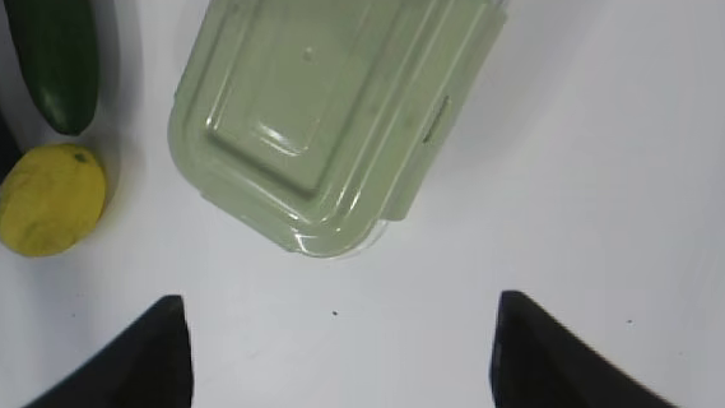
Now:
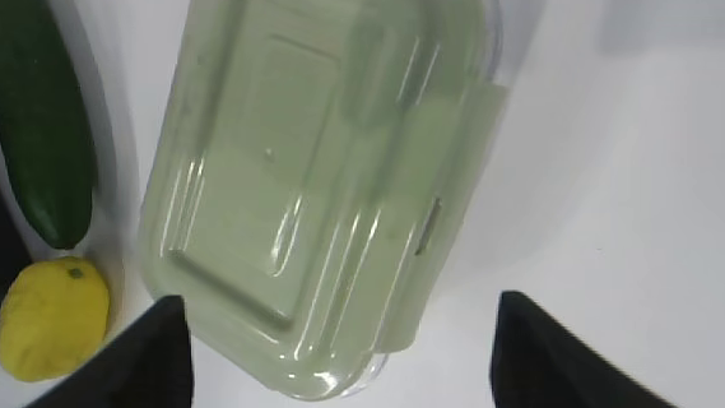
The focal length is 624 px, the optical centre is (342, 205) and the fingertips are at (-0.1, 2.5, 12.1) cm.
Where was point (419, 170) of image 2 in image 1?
[436, 72]
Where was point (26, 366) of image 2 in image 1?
[29, 241]
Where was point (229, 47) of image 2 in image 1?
out of view
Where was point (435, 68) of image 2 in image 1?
out of view
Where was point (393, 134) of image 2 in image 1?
[418, 42]
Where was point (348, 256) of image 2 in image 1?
[371, 138]
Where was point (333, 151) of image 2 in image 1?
[366, 52]
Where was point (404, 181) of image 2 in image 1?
[423, 80]
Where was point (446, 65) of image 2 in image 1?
out of view
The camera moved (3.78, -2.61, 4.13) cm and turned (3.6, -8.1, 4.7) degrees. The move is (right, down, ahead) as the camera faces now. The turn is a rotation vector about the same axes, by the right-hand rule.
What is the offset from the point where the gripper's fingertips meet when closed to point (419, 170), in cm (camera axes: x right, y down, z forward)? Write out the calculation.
In image 1: (436, 72)
Lens distortion: small
Corrected for the turn = (436, 72) rotated by (-3.6, 8.1, -4.7) degrees = (517, 98)
Shift in x = 517 - 419 = 98 px
Pixels from centre = 517 - 342 = 175 px
Depth = (focal length · move right - pixels from centre · move ahead) / shift = (624 · 3.78 - 175 · 4.13) / 98 = (2358.72 - 722.75) / 98 = 1635.97 / 98 = 16.7 cm
Right of the camera = (x - centre x) · depth / focal length = (419 - 342) · 16.7 / 624 = 2.1 cm
Down from the camera = (y - centre y) · depth / focal length = (170 - 205) · 16.7 / 624 = -0.9 cm
From the fingertips = (right, down, depth) - fingertips = (2.1, -0.9, 16.7) - (-0.1, 2.5, 12.1) = (2.2, -3.4, 4.6) cm
If I closed now, would that point be between the fingertips? no
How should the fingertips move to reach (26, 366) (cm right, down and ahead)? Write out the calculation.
In image 1: (29, 241)
Lens distortion: small
Corrected for the turn = (29, 241) rotated by (-3.6, 8.1, -4.7) degrees = (136, 298)
Shift in x = 136 - 26 = 110 px
Pixels from centre = 136 - 342 = -206 px
Depth = (focal length · move right - pixels from centre · move ahead) / shift = (624 · 3.78 - (-206) · 4.13) / 110 = (2358.72 - (-850.78)) / 110 = 3209.5 / 110 = 29.2 cm
Right of the camera = (x - centre x) · depth / focal length = (26 - 342) · 29.2 / 624 = -14.8 cm
Down from the camera = (y - centre y) · depth / focal length = (366 - 205) · 29.2 / 624 = 7.5 cm
From the fingertips = (right, down, depth) - fingertips = (-14.8, 7.5, 29.2) - (-0.1, 2.5, 12.1) = (-14.7, 5.0, 17.1) cm
If I closed now, would that point be between the fingertips? no
